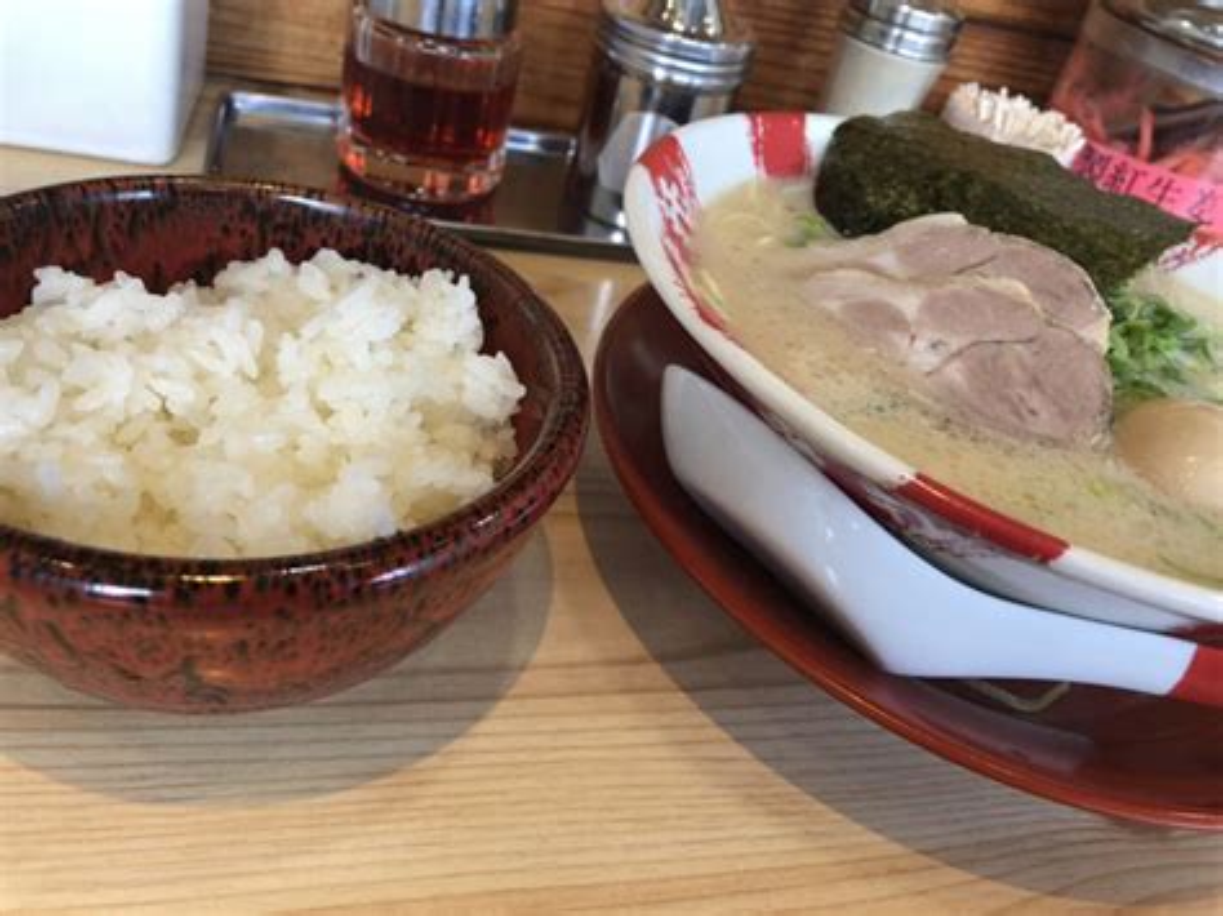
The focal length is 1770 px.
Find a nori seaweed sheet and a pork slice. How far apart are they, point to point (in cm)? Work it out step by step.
Nori seaweed sheet: pixel (984, 194), depth ≈ 47.4 cm
Pork slice: pixel (974, 259), depth ≈ 44.0 cm
Difference across the image ≈ 2.3 cm
Depth difference = 47.4 - 44.0 = 3.4 cm
Distance = sqrt(difference across the image^2 + depth difference^2) = sqrt(2.3^2 + 3.4^2) = 4.1 cm
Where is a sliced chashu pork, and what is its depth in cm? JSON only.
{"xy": [976, 323], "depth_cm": 42.0}
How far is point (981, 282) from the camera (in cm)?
42.6
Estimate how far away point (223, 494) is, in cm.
34.2
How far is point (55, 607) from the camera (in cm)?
30.6
